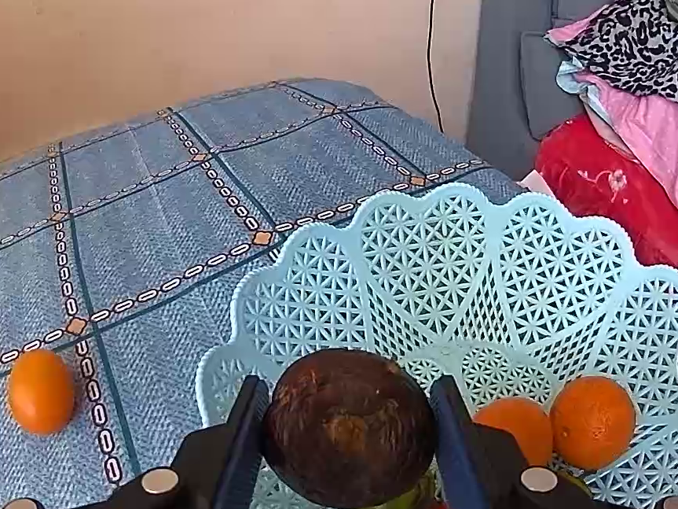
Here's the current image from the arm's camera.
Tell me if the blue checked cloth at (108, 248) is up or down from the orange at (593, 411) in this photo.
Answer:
up
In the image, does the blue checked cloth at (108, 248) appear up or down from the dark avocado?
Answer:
up
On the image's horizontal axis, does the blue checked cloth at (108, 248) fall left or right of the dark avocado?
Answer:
left
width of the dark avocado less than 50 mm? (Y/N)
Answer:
Y
